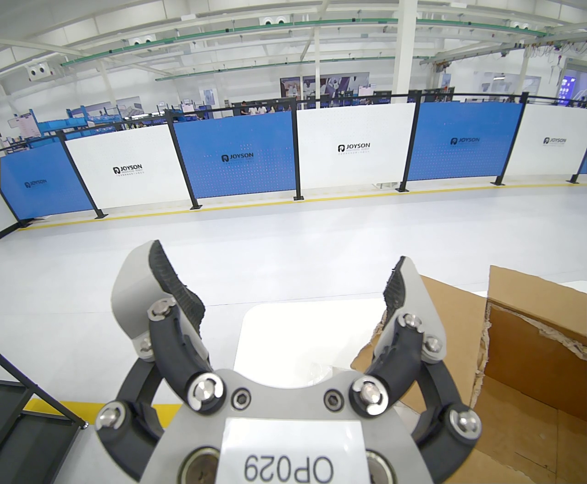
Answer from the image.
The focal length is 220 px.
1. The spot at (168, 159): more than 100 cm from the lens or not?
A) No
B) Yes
B)
